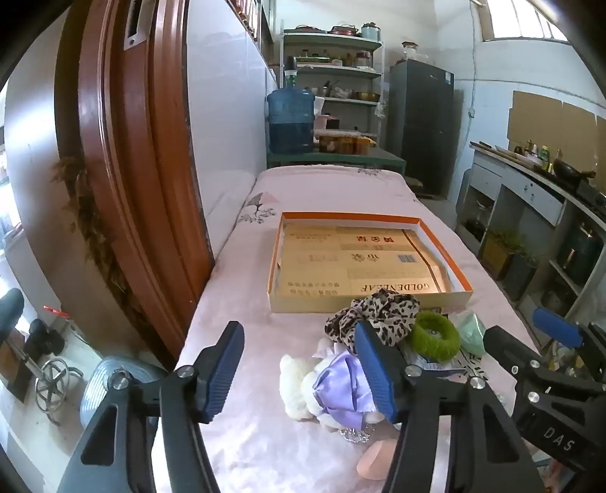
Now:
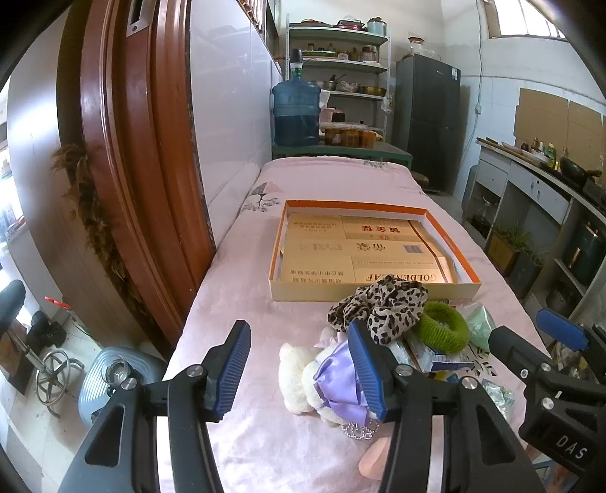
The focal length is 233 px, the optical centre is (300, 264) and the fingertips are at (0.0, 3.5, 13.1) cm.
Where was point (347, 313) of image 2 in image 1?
[343, 325]
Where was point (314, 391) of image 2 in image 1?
[313, 399]
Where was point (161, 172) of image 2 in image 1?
[161, 187]
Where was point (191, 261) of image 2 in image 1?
[191, 274]
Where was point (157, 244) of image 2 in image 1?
[157, 256]
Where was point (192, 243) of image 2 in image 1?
[191, 256]
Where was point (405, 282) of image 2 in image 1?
[398, 295]
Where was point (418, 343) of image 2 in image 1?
[411, 352]
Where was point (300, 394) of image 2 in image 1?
[300, 401]
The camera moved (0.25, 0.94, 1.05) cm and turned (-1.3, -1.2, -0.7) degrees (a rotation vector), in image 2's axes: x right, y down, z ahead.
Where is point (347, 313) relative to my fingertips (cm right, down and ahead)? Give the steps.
Match in image 1: (343, 325)
Lens distortion: small
Corrected for the turn = (343, 325) rotated by (1.3, 1.2, 0.7) degrees = (347, 320)
Disparity in y = 320 − 313 = 7 px, too small to triangulate
Depth ≈ 19.8 cm
Right of the camera ≈ 4.1 cm
Down from the camera ≈ 4.3 cm
Offset = (right, down, depth) − fingertips = (4.1, 4.3, 19.8) − (0.0, 3.5, 13.1) = (4.1, 0.8, 6.7) cm
Between the fingers? no
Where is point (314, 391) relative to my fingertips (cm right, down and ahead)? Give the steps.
Match in image 1: (313, 399)
Lens distortion: too large to triangulate
Depth ≈ 14.6 cm
Right of the camera ≈ 1.0 cm
Down from the camera ≈ 8.9 cm
Offset = (right, down, depth) − fingertips = (1.0, 8.9, 14.6) − (0.0, 3.5, 13.1) = (1.0, 5.4, 1.5) cm
Between the fingers? no
